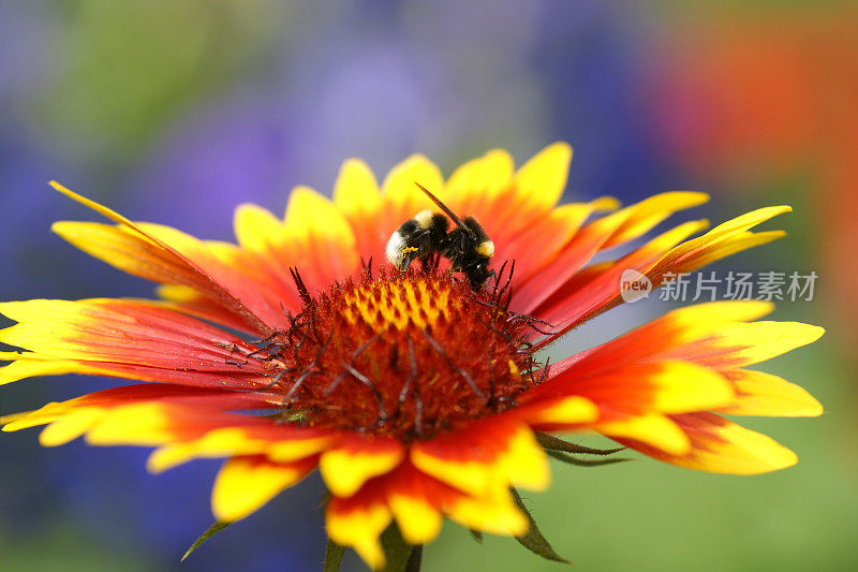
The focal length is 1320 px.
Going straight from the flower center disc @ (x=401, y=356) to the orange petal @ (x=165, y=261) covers 1.2 inches.
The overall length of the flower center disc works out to 1.0 inches.
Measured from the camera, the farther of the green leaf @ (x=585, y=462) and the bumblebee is the bumblebee.
